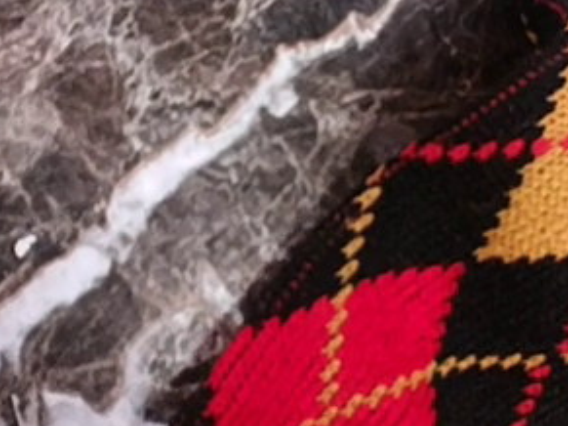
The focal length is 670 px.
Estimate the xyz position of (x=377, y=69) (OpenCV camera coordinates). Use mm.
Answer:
(14, -22, 99)

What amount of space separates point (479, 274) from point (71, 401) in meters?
0.057

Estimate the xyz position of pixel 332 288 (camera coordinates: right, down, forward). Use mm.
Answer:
(7, 10, 91)

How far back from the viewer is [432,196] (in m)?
0.090

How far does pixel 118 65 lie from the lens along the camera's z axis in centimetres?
8.3

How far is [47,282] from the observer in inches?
3.14

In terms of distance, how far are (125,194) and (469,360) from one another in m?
0.053

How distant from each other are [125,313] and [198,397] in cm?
1.5

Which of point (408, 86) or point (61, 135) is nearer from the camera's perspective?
point (61, 135)

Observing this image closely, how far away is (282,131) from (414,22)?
29 millimetres

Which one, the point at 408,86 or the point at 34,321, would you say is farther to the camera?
the point at 408,86

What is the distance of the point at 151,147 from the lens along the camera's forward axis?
85 millimetres

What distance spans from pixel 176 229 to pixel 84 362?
0.068ft

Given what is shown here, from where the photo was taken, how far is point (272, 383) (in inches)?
3.45

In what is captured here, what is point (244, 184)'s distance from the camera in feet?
0.296

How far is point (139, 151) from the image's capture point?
0.084 meters

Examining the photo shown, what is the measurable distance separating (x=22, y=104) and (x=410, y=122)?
0.186 ft

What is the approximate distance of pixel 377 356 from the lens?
0.300 ft

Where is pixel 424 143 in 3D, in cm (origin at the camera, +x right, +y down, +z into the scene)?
(2.0, -1.0, 9.2)

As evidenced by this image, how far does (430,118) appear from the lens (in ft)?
0.336
